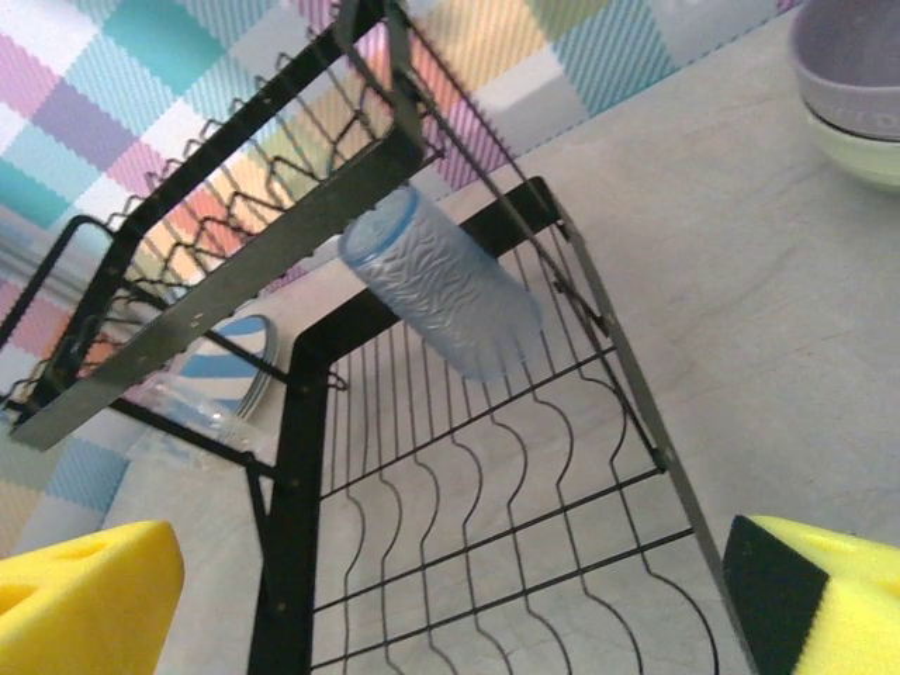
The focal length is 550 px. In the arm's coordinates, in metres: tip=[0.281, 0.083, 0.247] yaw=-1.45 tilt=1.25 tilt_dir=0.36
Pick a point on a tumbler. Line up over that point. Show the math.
Tumbler: at (443, 296)
Spot straight below the gripper: below the image
Gap right in the image: about -0.096 m
Gap up in the image: about 0.222 m
Image right, in the arm's axes = (cos(yaw), sin(yaw)) = (cos(-1.45), sin(-1.45)) = (0.121, -0.993)
Image up, in the arm's axes = (-sin(yaw), cos(yaw)) = (0.993, 0.121)
Move = gap right * image right + gap up * image up = -0.096 * (0.121, -0.993) + 0.222 * (0.993, 0.121) = (0.209, 0.122) m
Goal = tip + move = (0.281, 0.083) + (0.209, 0.122) = (0.490, 0.205) m
Distance to move = sqrt(0.209^2 + 0.122^2) = 0.242 m
Lined up already (within 0.02 m)? 0.242 >= 0.02, so no
